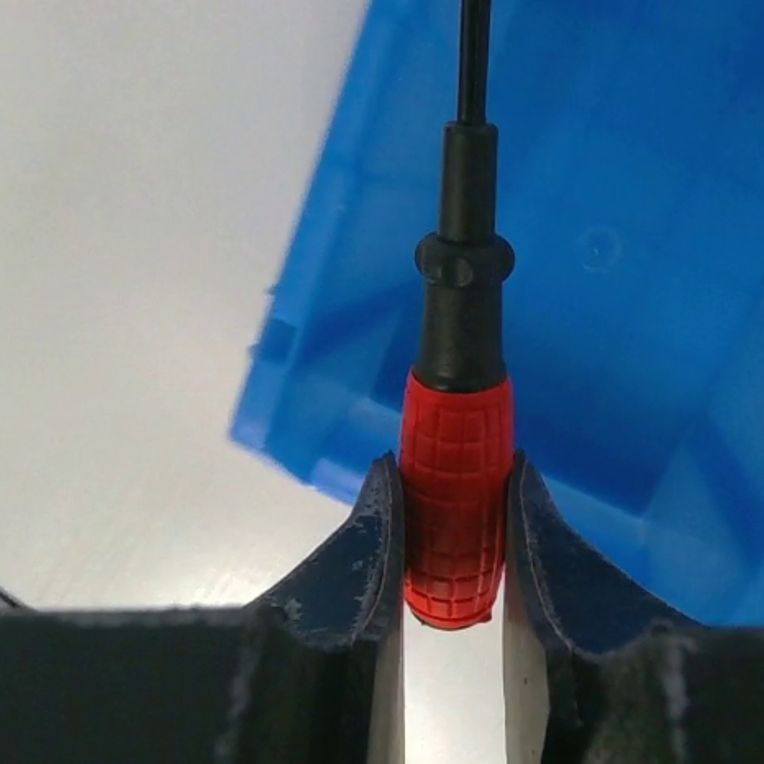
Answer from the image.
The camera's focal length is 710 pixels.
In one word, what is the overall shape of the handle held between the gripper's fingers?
Cylindrical
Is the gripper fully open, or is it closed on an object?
Closed on an object
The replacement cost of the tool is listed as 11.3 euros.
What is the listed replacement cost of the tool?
11.3 euros
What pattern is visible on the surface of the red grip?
A raised grid pattern
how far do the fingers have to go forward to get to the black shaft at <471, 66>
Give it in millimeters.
roughly 29 millimeters
